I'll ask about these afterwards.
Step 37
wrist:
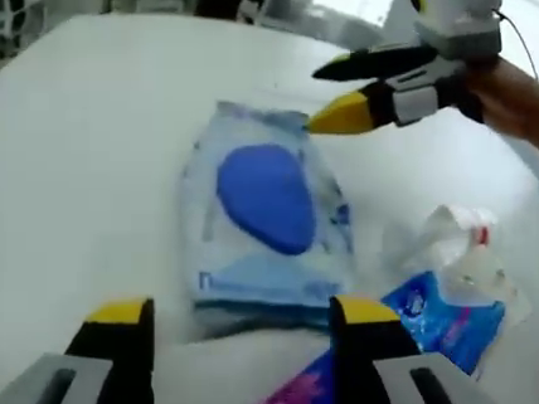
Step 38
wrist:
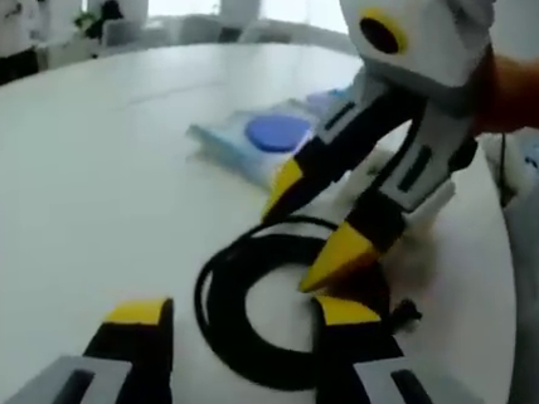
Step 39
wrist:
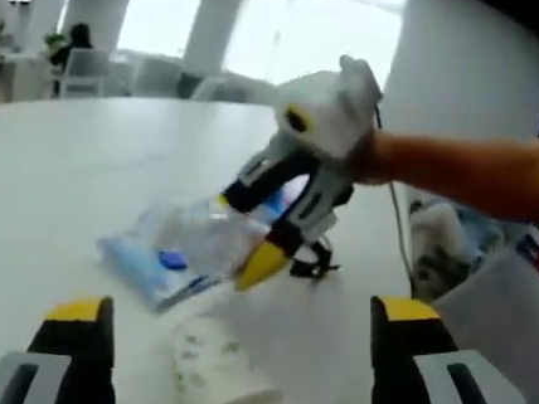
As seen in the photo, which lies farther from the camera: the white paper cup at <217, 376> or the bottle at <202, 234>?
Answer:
the bottle
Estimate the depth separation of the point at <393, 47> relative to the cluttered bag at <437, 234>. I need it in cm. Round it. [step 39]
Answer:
roughly 44 cm
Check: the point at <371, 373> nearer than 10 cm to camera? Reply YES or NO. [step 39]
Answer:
NO
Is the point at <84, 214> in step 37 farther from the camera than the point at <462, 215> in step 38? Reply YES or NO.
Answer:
NO
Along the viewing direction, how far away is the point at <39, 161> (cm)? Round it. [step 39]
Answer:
roughly 36 cm
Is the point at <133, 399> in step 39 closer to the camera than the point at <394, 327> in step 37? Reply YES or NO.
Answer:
NO
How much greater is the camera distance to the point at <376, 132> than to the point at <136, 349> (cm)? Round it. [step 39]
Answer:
roughly 4 cm
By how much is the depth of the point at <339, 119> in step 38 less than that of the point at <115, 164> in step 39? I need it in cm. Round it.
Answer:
29 cm
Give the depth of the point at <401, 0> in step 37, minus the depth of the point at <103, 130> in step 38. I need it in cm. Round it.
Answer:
192 cm
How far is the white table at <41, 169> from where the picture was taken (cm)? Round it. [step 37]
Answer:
roughly 15 cm
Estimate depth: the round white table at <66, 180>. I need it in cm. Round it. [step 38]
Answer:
roughly 20 cm
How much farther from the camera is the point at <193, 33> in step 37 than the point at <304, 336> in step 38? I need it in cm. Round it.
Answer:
39 cm
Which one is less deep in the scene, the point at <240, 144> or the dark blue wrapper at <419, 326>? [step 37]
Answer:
the dark blue wrapper at <419, 326>
